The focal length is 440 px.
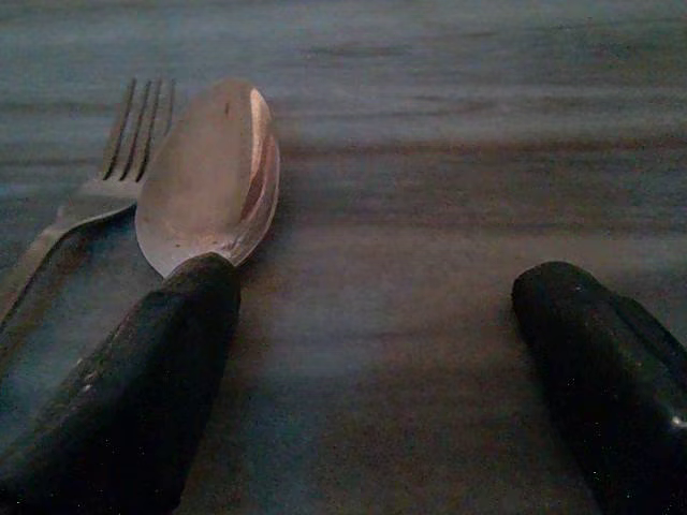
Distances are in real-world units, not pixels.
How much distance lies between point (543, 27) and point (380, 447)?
18.7cm

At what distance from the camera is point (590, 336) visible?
0.230 ft

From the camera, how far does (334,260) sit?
0.113 meters

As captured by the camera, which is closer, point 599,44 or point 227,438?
point 227,438

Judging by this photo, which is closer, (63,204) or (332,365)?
(332,365)

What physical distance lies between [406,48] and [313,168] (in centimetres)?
8.4

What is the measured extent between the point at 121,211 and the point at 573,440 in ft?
0.403

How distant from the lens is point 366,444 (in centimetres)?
8.5

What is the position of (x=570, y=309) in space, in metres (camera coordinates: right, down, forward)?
(0.040, 0.011, 0.077)

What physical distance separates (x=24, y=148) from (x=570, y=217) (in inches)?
7.03

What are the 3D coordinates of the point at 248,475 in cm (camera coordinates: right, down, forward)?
(-1.8, 4.3, 8.3)

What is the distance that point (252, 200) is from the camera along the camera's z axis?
0.118 metres

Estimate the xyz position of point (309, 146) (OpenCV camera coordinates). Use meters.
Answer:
(-0.011, -0.034, 0.143)

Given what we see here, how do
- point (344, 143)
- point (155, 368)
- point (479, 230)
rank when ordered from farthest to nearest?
1. point (344, 143)
2. point (479, 230)
3. point (155, 368)

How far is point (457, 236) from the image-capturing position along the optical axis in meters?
0.115

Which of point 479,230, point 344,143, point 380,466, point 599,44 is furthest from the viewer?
point 599,44

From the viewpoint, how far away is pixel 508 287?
105 millimetres

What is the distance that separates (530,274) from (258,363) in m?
0.063

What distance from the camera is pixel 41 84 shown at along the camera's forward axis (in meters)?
0.182

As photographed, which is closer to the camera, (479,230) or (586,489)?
(586,489)

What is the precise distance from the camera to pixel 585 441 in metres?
0.071

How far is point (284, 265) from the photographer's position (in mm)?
113

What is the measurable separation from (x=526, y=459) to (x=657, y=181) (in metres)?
0.091
